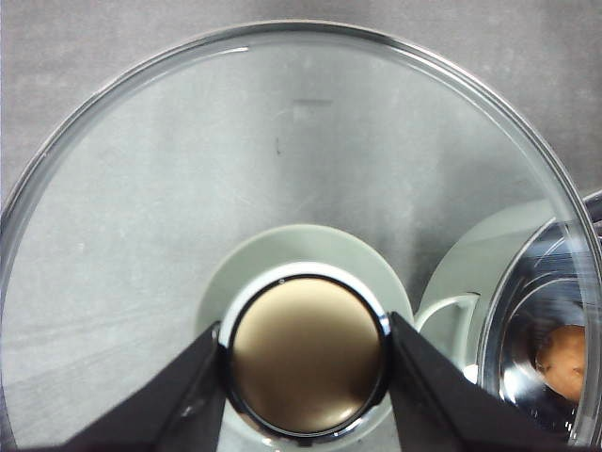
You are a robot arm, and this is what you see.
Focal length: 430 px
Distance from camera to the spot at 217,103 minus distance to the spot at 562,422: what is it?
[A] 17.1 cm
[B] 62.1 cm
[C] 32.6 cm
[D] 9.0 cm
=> D
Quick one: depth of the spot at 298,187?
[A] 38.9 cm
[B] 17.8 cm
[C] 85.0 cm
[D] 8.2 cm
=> A
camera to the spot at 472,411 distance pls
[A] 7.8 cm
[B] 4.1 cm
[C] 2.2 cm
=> A
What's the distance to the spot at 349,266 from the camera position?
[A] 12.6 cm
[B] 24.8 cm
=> A
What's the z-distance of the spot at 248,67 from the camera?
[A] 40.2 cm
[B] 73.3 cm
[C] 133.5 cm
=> A
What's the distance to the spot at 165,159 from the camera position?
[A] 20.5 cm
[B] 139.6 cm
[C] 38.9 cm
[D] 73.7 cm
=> C
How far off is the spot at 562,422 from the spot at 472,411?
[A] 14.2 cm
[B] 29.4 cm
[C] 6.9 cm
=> B
